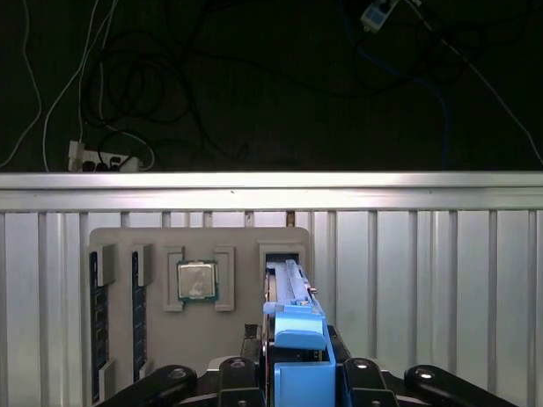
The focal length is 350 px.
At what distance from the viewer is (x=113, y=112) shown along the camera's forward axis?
1.17 metres

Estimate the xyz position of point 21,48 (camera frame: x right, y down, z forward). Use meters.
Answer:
(-0.846, -0.524, 1.172)

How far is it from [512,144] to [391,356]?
3.841ft

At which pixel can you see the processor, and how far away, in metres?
(197, 280), 0.316 metres

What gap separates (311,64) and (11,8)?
3.379ft

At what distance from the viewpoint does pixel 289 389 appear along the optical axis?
116 mm

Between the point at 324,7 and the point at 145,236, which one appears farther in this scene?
the point at 324,7

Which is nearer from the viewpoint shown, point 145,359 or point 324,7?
point 145,359

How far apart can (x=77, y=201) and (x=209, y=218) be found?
12.9 centimetres

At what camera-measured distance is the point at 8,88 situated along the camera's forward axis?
1172mm

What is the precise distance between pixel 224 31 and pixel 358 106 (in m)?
0.52

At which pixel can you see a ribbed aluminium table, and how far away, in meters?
(431, 280), 0.340 meters

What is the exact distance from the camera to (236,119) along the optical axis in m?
1.17

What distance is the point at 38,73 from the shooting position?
1.17 meters

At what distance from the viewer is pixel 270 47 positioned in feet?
3.83

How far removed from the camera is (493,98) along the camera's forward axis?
118.5cm

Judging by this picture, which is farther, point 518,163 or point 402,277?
point 518,163

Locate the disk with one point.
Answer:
(291, 299)

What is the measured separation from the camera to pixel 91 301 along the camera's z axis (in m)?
0.30

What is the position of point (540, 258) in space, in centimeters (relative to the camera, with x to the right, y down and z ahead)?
(26.8, 5.4, 34.1)
